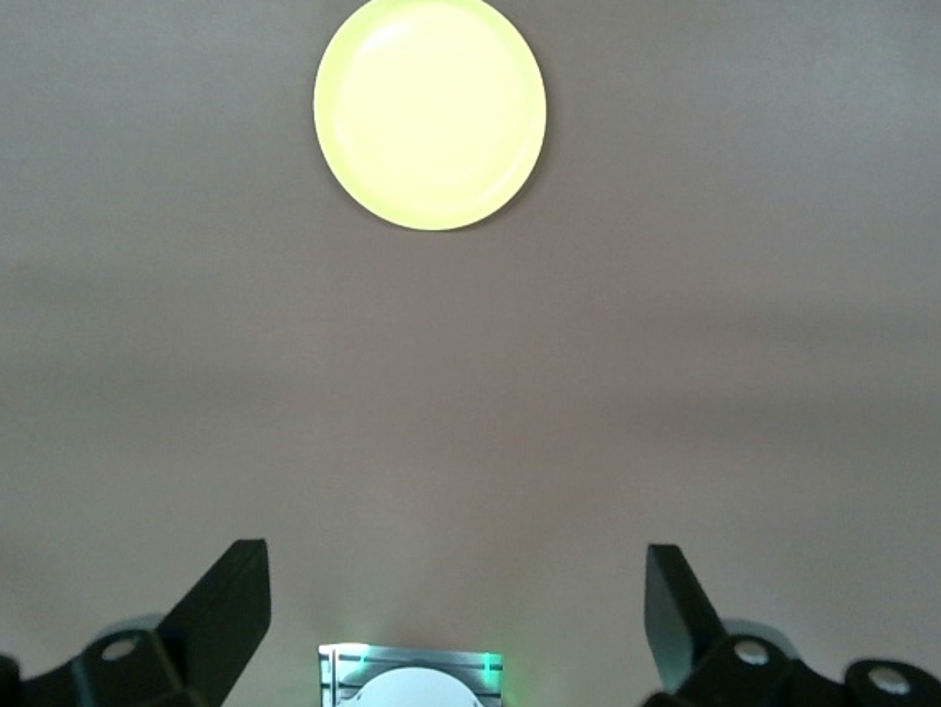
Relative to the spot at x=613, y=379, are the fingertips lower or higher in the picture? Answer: In the picture, the fingertips appear lower than the spot at x=613, y=379.
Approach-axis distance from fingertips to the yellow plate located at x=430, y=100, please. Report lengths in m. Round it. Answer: 0.38 m along the approach axis.
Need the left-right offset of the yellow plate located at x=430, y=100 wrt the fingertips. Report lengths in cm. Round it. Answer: Should be 5 cm left.
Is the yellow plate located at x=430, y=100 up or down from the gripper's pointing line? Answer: Move the gripper up.
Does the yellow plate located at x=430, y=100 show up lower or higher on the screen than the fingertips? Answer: In the photo, the yellow plate located at x=430, y=100 appears higher than the fingertips.
